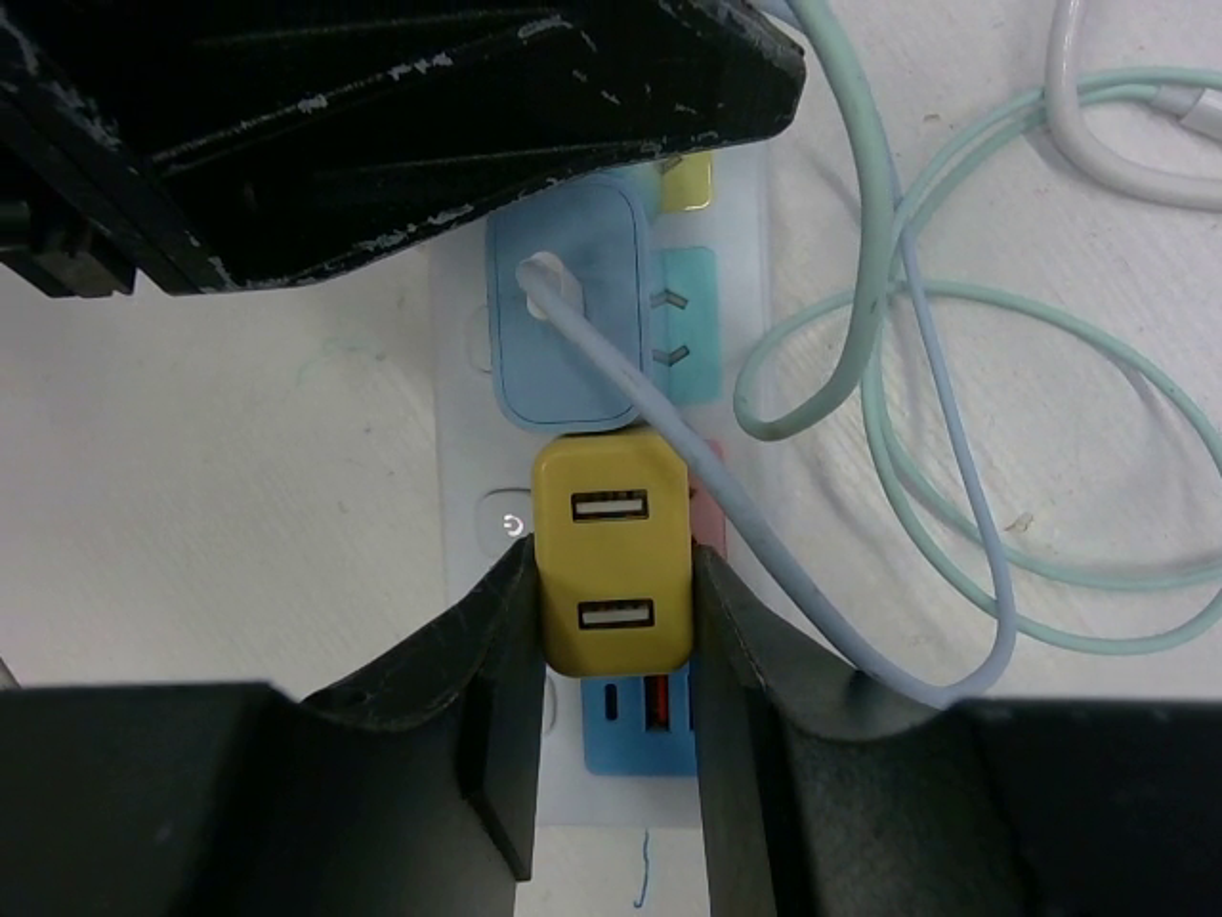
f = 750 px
What's the yellow charger at pixel (613, 530)'s width? Tell me briefly.
Around 2.5 cm, I'd say.
Figure out the length of the yellow charger at pixel (613, 530). Tell me briefly.
Around 4.0 cm long.
